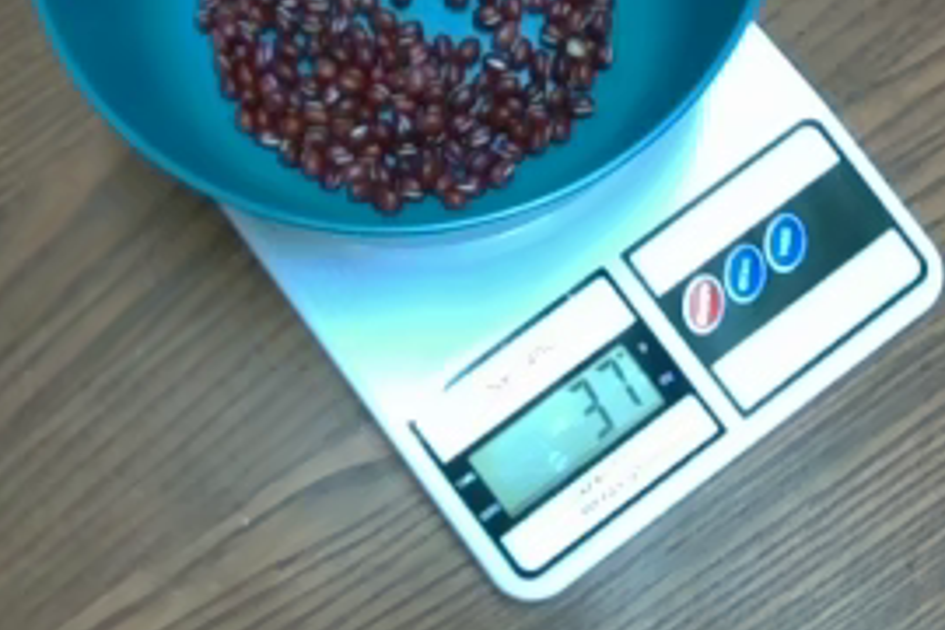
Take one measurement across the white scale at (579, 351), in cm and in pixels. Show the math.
True size ≈ 15.2 cm
Edges: (377, 417), (818, 96)
Size in pixels = √((818 - 377)² + (417 - 96)²) = 545 px
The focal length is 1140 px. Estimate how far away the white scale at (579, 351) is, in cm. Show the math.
Distance = focal length × true size / size in pixels = 1140 × 15.2 / 545 = 31.8 cm
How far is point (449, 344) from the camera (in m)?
0.307
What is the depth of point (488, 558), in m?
0.301
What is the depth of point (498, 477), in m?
0.303
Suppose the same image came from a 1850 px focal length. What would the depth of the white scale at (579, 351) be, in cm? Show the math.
Distance = focal length × true size / size in pixels = 1850 × 15.2 / 545 = 51.6 cm
